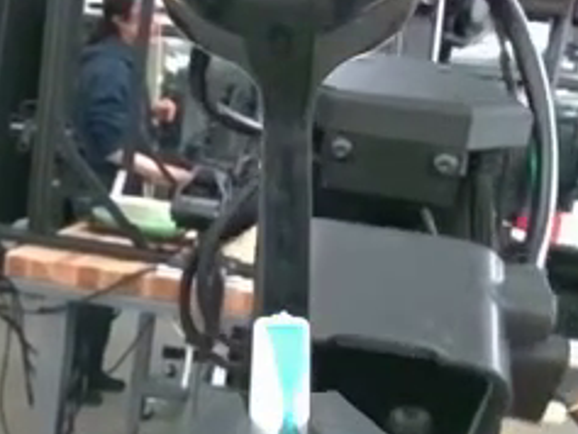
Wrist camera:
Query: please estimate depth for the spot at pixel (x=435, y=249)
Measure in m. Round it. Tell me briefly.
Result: Somewhere near 0.17 meters.
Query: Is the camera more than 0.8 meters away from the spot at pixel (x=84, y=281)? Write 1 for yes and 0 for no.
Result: 1
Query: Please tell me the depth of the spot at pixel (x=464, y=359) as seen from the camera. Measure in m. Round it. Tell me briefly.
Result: It's roughly 0.16 meters from the lens.
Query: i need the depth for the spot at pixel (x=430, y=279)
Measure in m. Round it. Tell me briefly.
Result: Somewhere near 0.17 meters.
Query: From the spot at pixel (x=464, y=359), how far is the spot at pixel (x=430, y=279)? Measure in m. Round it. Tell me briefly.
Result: Around 0.02 meters.
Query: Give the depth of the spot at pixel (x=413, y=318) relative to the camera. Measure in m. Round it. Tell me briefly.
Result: It's about 0.17 meters away.
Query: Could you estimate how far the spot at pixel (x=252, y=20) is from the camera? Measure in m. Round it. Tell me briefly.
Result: I'd say 0.11 meters.
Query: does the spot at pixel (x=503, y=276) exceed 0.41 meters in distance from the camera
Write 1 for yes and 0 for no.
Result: 0
